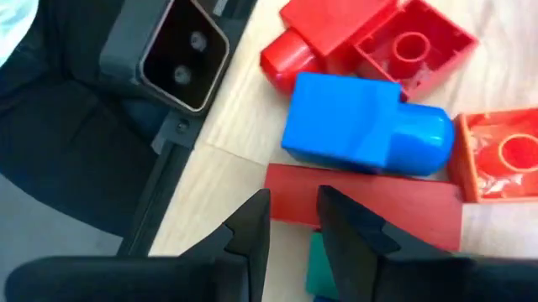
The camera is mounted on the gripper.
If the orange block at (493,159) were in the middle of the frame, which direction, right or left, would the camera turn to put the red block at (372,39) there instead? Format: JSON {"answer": "left"}
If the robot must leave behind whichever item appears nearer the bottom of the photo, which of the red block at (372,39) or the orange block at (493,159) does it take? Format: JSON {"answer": "the red block"}
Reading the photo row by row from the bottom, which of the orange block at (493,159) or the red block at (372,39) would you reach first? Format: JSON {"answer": "the orange block"}
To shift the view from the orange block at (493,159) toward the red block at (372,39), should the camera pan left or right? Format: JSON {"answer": "left"}
